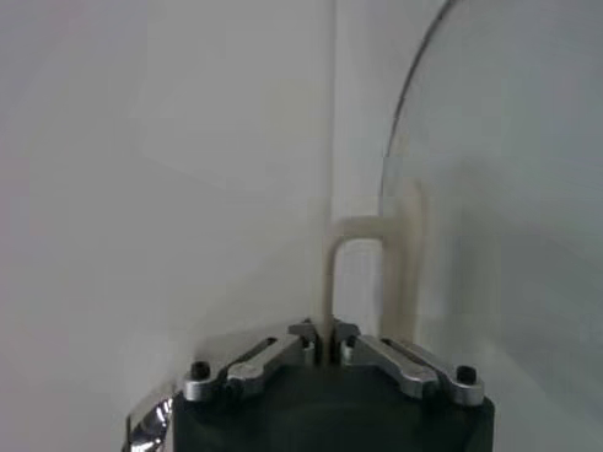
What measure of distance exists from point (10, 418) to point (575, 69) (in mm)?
754

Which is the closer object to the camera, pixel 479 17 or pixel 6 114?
pixel 479 17

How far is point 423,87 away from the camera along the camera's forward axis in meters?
0.247

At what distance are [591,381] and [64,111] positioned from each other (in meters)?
0.543

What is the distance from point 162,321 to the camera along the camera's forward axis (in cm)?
56.4

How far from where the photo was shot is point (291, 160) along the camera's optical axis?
1.707ft

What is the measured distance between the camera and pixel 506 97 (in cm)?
17.0

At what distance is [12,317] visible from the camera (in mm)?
538

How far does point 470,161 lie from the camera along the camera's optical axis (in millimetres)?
202

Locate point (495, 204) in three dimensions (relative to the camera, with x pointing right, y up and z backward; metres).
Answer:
(0.090, 0.010, -0.186)

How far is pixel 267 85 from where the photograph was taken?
492 mm

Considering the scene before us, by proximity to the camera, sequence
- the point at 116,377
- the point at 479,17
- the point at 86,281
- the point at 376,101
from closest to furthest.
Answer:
1. the point at 479,17
2. the point at 376,101
3. the point at 86,281
4. the point at 116,377

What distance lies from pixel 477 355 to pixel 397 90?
0.619ft

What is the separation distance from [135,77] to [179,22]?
0.082 metres

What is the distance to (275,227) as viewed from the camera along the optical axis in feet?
1.784

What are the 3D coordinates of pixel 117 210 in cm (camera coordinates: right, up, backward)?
(-23.4, 1.9, -51.5)

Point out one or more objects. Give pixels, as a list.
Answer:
- cream handle [372, 276]

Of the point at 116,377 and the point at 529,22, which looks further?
the point at 116,377
